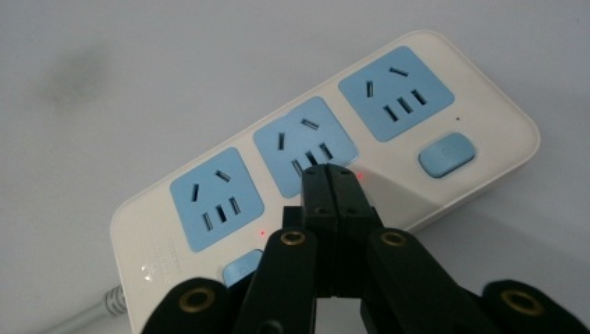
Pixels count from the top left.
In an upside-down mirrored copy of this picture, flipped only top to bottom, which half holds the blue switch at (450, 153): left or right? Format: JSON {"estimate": "right"}
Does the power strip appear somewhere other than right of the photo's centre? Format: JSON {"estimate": "no"}
